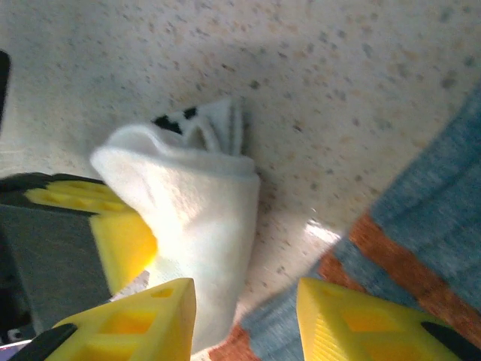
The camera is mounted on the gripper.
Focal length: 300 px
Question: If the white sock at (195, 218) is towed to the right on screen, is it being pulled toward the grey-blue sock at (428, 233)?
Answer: yes

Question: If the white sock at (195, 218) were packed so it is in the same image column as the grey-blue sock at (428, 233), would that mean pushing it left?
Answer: no

